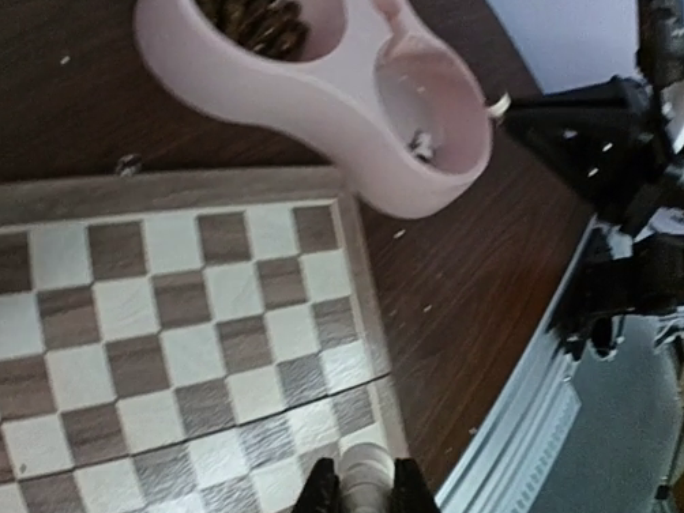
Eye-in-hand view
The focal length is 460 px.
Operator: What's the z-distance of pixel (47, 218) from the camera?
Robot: 198 millimetres
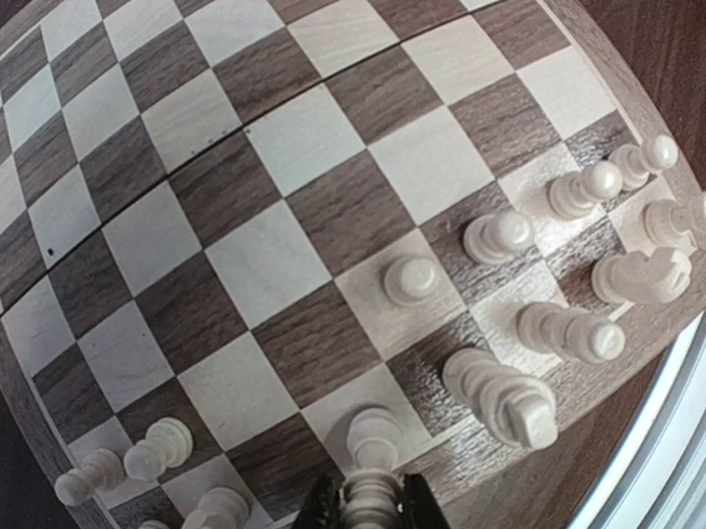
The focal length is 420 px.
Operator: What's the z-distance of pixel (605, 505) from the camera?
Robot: 142 millimetres
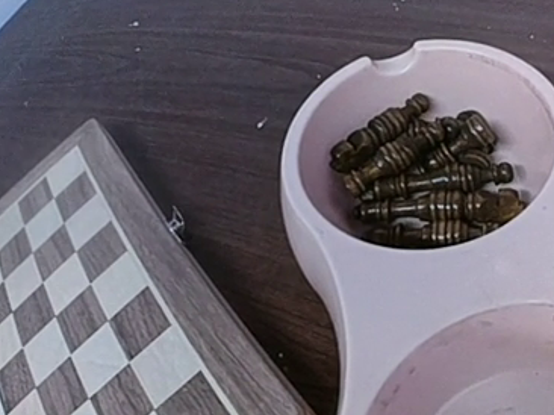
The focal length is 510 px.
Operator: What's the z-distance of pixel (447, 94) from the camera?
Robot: 269 millimetres
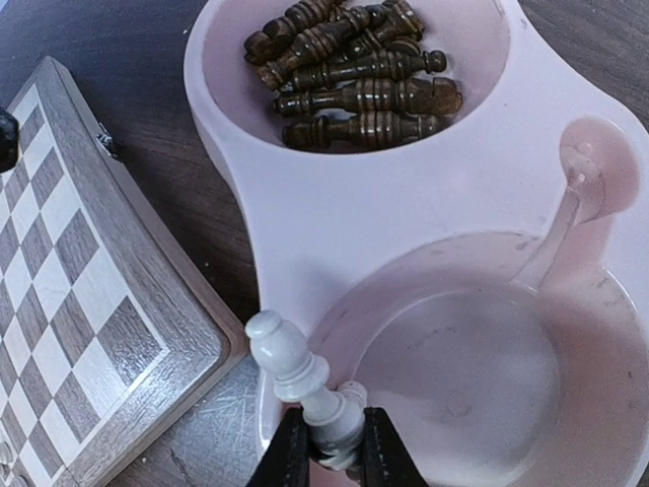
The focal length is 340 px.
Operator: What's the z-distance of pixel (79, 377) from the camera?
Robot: 133 millimetres
